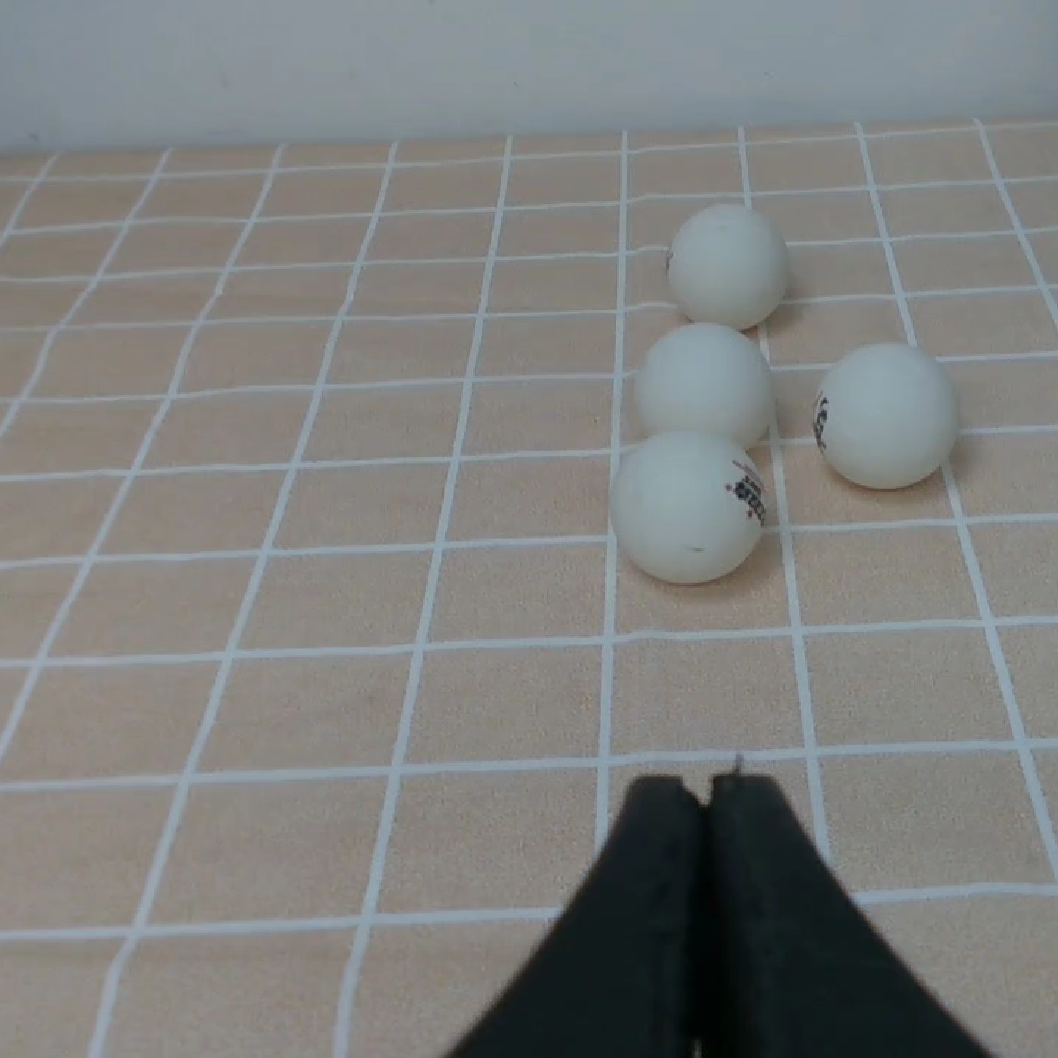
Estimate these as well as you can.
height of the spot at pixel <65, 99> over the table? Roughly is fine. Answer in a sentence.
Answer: It's 2 centimeters up.
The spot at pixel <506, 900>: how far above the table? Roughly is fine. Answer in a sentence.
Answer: Its height is 0 centimeters.
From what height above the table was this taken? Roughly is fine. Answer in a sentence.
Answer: The camera is at 24 centimeters.
